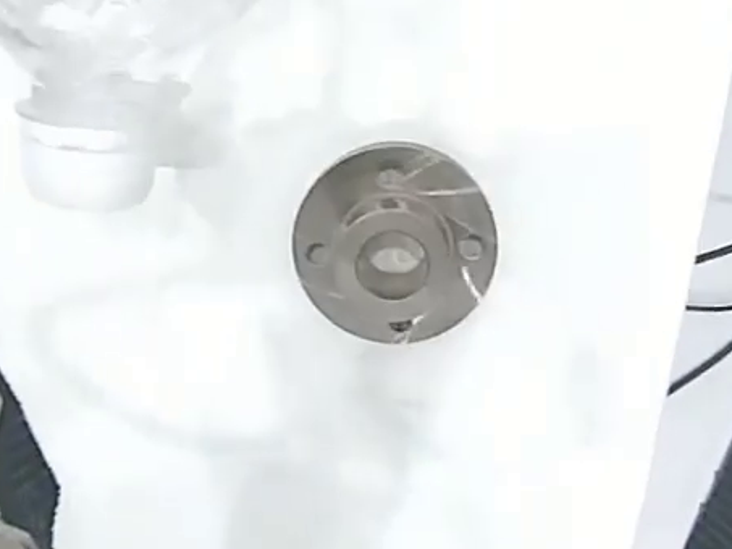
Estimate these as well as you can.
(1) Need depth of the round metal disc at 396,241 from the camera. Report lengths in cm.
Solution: 21.2 centimetres
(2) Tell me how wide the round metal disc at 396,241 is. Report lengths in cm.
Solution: 5.6 centimetres
